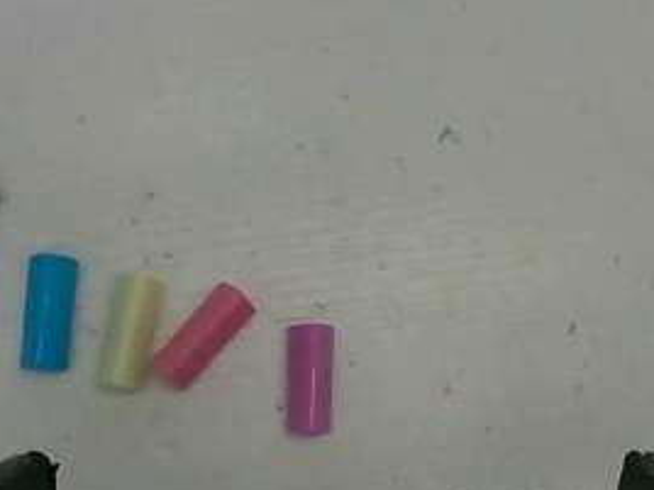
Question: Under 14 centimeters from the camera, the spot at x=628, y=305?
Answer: No

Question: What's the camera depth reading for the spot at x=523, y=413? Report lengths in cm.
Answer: Estimated at 27.6 centimeters.

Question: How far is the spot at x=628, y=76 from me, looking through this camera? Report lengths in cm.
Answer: 30.3 centimeters from the camera.

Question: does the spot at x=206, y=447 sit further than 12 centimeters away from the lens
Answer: Yes

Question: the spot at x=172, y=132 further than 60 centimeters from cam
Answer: No

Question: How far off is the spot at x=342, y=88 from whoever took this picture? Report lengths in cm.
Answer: Approximately 28.6 centimeters.

